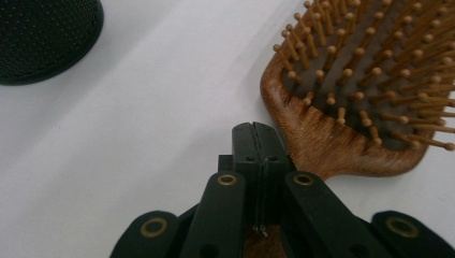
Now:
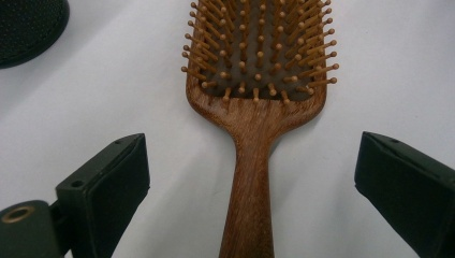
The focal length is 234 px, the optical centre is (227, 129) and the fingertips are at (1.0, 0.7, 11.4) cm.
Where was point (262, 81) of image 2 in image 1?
[356, 103]
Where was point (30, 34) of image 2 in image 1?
[63, 43]
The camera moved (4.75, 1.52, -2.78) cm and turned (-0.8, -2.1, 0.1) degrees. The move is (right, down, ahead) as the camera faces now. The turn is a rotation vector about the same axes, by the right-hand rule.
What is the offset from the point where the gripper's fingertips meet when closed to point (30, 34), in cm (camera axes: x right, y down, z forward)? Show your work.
Same point in image 1: (63, 43)
Lens distortion: small
Corrected for the turn = (63, 43) rotated by (0.8, 2.1, -0.1) degrees = (75, 42)
Disparity in x = 75 - 30 = 45 px
Pixels from centre = 75 - 227 = -152 px
Depth = (focal length · move right - pixels from centre · move ahead) / disparity = (234 · 4.75 - (-152) · (-2.78)) / 45 = (1111.5 - 422.56) / 45 = 688.94 / 45 = 15.3 cm
Right of the camera ≈ -13.1 cm
Down from the camera ≈ -6.2 cm
Offset = (right, down, depth) - fingertips = (-13.1, -6.2, 15.3) - (1.0, 0.7, 11.4) = (-14.1, -6.9, 3.9) cm
Would closing now pinch that exact spot? no
